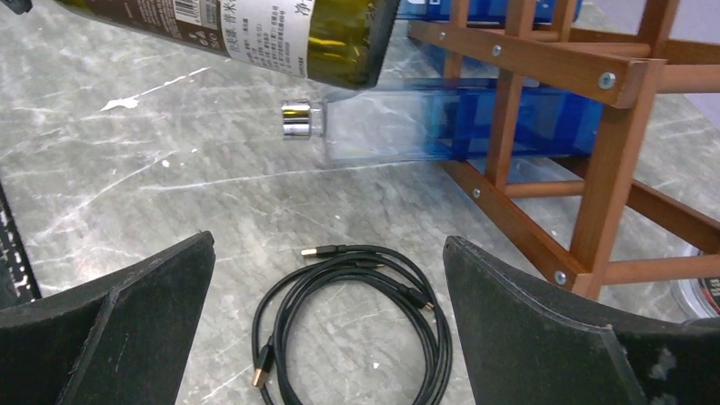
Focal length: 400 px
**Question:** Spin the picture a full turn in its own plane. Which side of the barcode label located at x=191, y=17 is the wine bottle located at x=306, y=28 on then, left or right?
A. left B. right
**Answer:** B.

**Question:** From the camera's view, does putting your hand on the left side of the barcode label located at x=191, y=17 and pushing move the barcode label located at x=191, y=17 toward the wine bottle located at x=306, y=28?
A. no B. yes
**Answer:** B.

